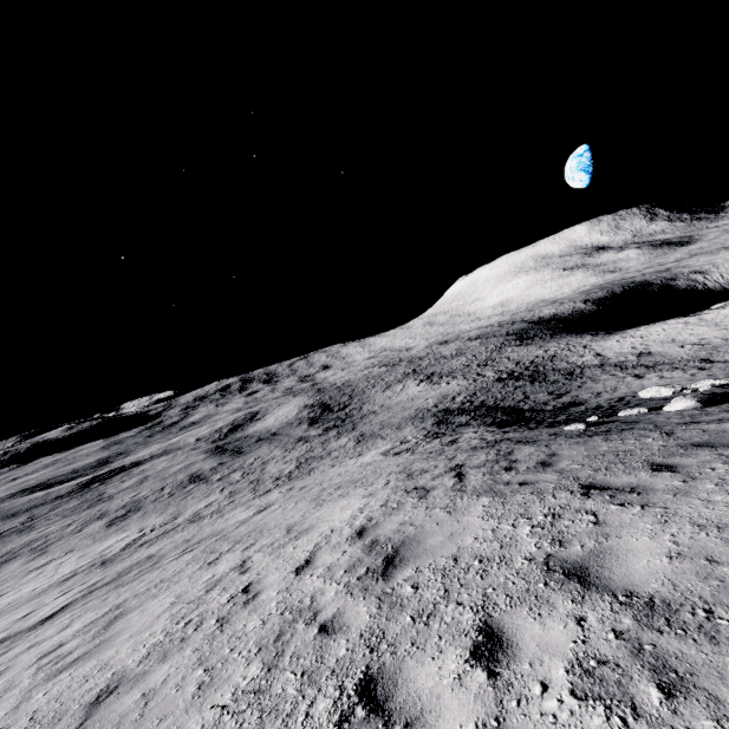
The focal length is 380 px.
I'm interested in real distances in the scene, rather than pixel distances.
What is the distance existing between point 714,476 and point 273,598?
6162mm

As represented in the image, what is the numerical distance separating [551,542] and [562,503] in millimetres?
1044

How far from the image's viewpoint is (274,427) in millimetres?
60105

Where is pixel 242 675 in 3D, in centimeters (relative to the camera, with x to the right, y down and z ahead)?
(-130, 334, 404)

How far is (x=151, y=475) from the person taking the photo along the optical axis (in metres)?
47.9

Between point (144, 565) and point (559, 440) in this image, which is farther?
point (144, 565)

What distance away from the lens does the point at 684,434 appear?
6903 mm

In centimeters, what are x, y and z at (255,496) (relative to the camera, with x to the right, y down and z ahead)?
(-653, 801, 2268)

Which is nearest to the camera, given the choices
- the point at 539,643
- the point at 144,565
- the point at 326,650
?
the point at 539,643

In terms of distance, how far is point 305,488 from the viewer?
18.8 metres

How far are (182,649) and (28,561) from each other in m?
31.9

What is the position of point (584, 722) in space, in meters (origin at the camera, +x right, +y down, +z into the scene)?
(1.31, 2.13, 2.23)

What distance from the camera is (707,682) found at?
7.18 feet

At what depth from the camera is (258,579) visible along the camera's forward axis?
6791 mm

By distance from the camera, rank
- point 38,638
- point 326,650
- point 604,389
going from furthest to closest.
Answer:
point 604,389 > point 38,638 > point 326,650

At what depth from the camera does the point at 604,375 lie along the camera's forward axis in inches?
1365

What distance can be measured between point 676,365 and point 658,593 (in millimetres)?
34773

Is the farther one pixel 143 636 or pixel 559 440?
pixel 559 440

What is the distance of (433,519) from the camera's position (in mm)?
6409

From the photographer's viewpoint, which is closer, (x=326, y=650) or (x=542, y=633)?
(x=542, y=633)

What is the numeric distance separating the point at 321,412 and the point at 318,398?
45.3 ft

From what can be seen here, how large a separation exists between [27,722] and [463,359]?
69.0 metres

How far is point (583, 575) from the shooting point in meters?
3.55
